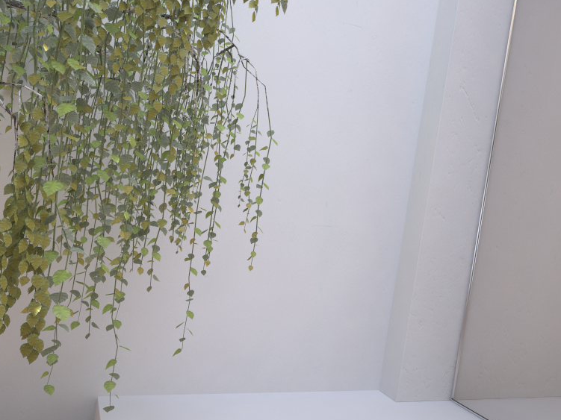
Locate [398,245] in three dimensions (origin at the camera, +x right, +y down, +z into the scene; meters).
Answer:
(0.53, 0.16, 2.92)

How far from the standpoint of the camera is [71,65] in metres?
1.30

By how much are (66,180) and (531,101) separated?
1852mm

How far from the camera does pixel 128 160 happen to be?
1.55 metres

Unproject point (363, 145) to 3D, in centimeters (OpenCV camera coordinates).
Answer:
(35, -29, 284)

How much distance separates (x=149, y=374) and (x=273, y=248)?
669mm

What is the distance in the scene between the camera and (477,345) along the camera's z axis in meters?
2.68

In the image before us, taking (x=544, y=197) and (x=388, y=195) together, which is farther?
(x=388, y=195)

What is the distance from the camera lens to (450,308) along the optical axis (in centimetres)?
280

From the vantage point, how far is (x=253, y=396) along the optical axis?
271 cm

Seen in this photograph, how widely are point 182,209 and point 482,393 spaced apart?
5.09ft

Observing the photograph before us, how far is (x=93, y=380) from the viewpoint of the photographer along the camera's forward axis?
2600 mm

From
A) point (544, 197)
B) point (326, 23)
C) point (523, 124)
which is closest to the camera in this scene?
point (544, 197)

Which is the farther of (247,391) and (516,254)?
(247,391)

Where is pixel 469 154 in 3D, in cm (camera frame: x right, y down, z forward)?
(83, -26, 278)

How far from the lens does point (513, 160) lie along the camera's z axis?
8.63 feet

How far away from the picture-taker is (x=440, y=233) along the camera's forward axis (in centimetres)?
276

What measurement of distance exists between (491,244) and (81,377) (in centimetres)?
169

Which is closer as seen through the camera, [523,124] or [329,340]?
[523,124]

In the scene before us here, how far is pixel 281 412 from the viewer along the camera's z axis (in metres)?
2.52

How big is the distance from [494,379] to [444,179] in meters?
0.92

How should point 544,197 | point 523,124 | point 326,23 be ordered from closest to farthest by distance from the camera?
point 544,197, point 523,124, point 326,23

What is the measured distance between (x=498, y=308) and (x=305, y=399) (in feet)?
2.98
